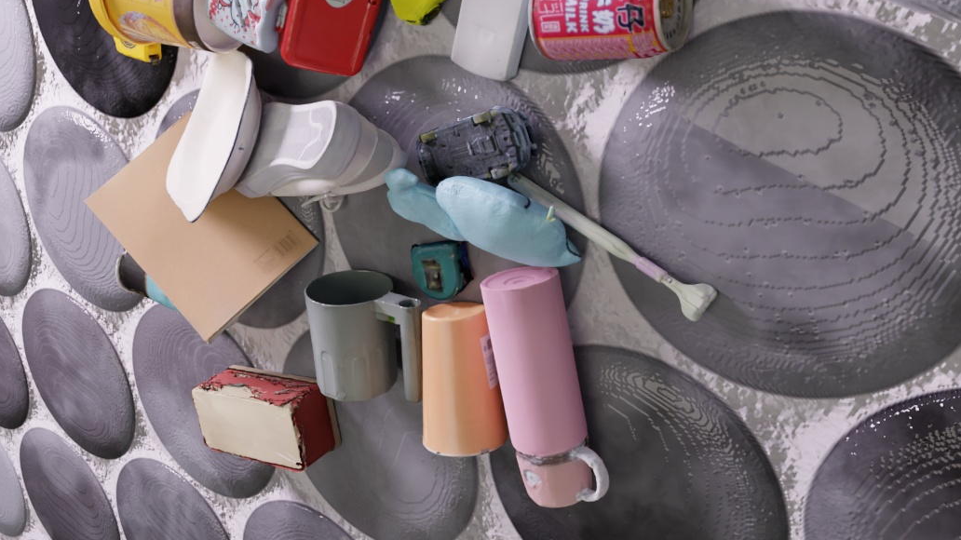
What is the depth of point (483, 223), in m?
0.660
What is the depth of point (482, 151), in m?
0.683
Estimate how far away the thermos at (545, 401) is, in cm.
70.8
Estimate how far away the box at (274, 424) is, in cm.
95.3
